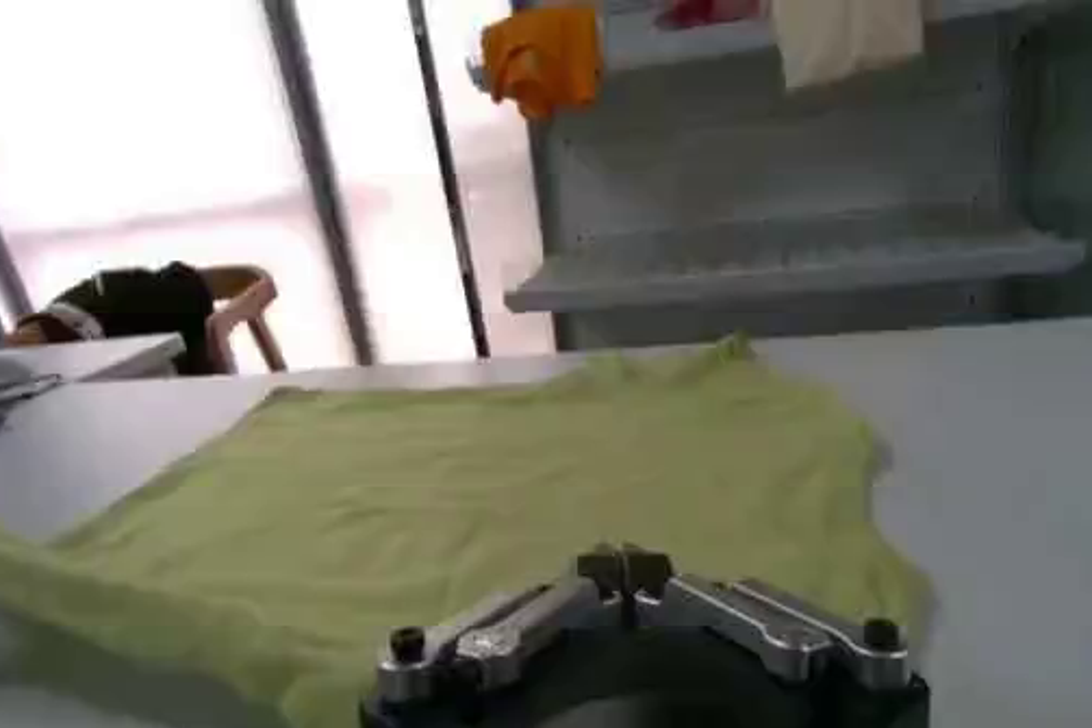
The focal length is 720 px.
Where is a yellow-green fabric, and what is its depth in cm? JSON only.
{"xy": [374, 507], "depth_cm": 44.9}
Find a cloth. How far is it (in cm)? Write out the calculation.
Pixel: (843, 38)
Edge pixels: (780, 44), (921, 44)
Apparent span = 921 − 780 = 141 px
True span ≈ 19.0 cm
Distance from the camera = focal length × true span / apparent span = 720 × 19.0 / 141 = 97.0 cm
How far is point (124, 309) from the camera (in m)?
1.806
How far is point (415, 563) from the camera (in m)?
0.380
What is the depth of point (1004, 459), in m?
0.399
